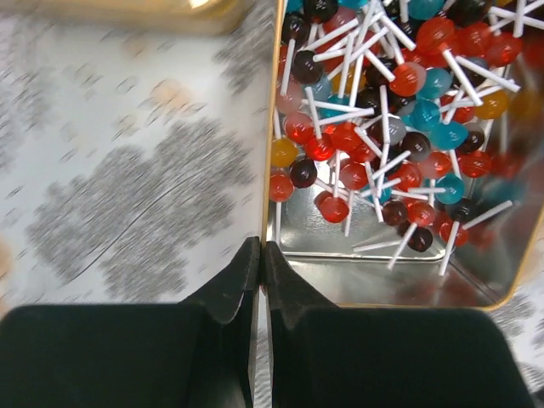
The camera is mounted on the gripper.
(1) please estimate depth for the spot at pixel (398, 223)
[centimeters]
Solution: 17.0 cm
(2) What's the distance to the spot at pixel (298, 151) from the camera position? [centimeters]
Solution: 16.3 cm
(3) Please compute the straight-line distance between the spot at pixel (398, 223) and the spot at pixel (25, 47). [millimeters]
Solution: 197 mm
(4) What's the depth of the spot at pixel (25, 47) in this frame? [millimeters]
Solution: 151 mm
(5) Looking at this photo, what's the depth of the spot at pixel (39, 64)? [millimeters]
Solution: 154 mm
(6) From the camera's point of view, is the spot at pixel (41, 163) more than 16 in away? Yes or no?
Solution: No
